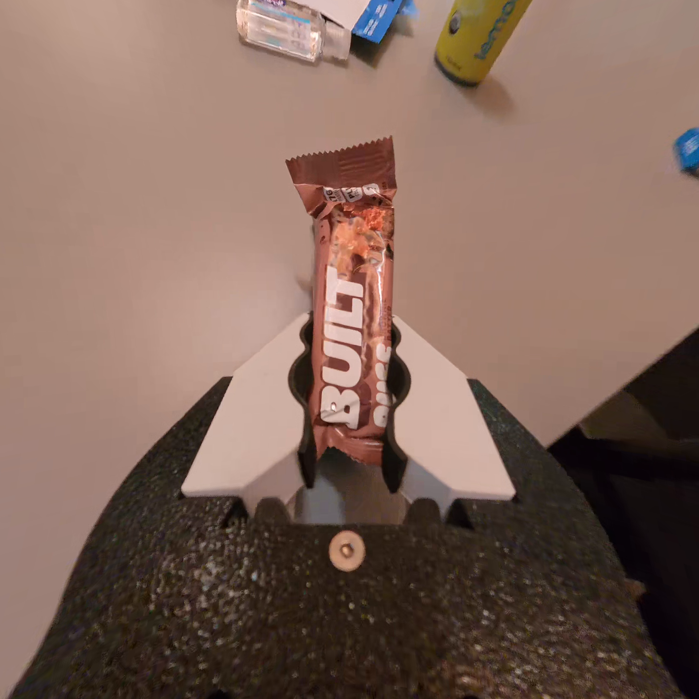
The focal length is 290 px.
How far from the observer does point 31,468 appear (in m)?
0.125

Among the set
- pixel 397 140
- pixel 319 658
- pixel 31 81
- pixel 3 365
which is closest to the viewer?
pixel 319 658

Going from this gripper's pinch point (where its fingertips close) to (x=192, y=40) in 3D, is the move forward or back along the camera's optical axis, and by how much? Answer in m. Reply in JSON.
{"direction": "forward", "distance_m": 0.060}

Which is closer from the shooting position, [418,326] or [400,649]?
[400,649]

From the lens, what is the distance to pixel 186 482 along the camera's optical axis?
6.4 cm

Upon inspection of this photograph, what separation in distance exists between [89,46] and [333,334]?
25.9cm

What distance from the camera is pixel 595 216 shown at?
283 millimetres

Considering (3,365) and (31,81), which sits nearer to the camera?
(3,365)

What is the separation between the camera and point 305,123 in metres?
0.220

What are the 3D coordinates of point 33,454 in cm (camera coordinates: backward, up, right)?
(-12.7, -4.5, -13.7)

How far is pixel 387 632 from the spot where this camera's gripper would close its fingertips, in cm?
12.4

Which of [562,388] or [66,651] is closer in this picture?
[66,651]

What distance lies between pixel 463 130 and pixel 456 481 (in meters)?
0.316

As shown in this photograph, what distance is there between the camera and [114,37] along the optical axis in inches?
7.71

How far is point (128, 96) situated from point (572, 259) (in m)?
0.353

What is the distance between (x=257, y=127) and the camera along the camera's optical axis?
0.207 metres

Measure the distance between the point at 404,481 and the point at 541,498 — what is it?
0.029 m

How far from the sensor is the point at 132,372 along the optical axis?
145mm

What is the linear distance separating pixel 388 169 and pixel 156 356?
0.142 meters

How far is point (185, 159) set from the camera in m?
0.185

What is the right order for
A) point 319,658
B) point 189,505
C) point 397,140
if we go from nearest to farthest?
point 319,658 < point 189,505 < point 397,140

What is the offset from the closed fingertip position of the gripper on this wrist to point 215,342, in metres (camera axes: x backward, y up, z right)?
(-0.007, -0.011, -0.073)

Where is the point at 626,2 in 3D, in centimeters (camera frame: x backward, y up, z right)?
(-46.2, 54.7, 43.6)

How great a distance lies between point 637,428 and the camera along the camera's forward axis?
257 mm

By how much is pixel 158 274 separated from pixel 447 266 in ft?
0.617

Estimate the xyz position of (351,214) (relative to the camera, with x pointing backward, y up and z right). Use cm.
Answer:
(-12.5, 5.7, 0.1)

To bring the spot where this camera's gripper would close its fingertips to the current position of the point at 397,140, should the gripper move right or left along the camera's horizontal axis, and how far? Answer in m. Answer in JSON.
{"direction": "right", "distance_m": 0.039}
